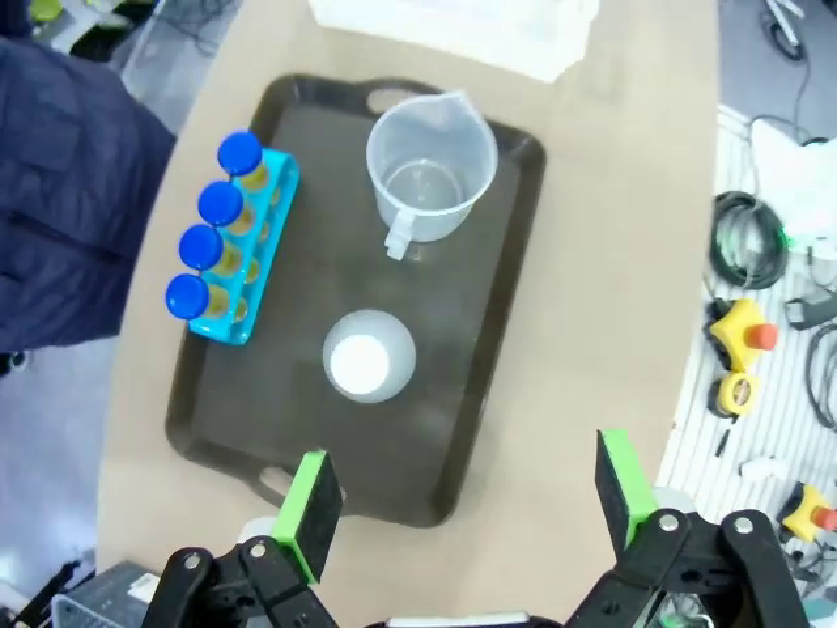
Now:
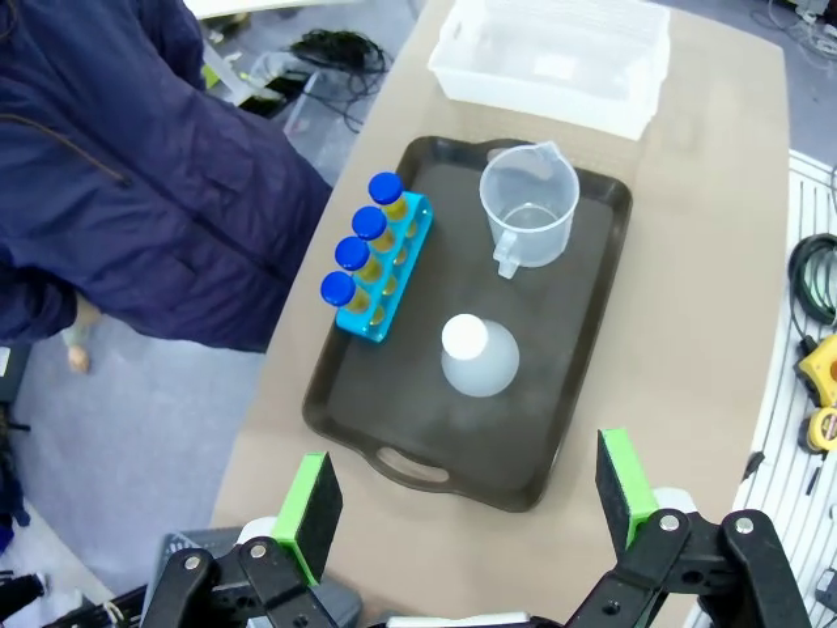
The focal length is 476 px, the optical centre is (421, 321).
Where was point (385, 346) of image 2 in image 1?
[251, 346]
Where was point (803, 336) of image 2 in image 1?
[714, 298]
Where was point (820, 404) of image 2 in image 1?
[731, 369]
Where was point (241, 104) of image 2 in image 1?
[80, 38]
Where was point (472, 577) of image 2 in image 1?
[387, 591]
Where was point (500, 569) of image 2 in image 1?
[415, 580]
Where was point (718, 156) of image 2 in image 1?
[642, 107]
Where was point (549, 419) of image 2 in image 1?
[455, 419]
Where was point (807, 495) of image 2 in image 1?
[717, 456]
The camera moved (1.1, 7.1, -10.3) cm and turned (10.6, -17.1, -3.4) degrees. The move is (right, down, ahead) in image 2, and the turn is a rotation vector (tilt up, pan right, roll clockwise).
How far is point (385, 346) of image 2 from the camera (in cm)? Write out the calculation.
Match in image 1: (251, 346)
Lens distortion: too large to triangulate
Estimated depth ≈ 55.3 cm
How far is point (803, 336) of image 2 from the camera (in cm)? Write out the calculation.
Match in image 1: (714, 298)
Lens distortion: too large to triangulate
Estimated depth ≈ 54.1 cm
